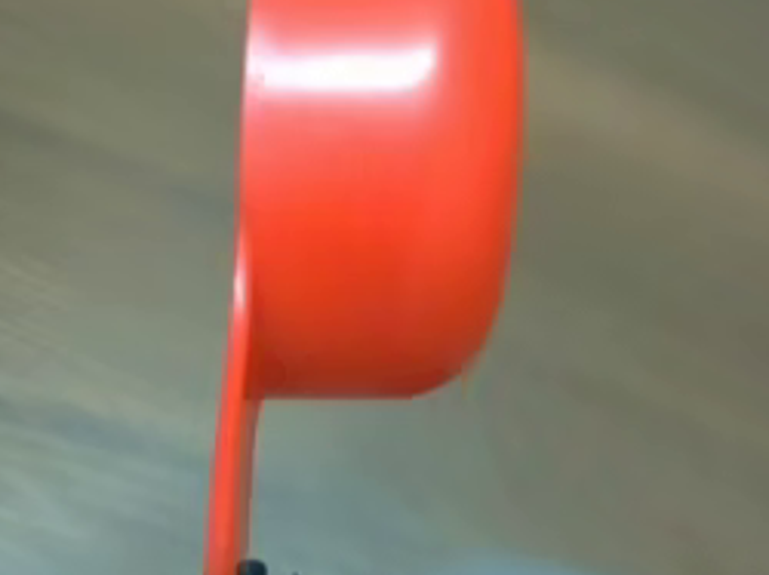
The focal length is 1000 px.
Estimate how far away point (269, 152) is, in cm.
9.9
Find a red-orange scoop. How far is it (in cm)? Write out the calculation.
Location: (382, 47)
Edge pixels: (238, 270), (498, 291)
Size in the image = √((498 − 238)² + (291 − 270)²) = 261 px
True size ≈ 2.8 cm
Depth = focal length × true size ÷ size in the image = 1000 × 2.8 ÷ 261 = 10.7 cm
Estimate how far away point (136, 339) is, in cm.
36.4
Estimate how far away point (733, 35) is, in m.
0.481
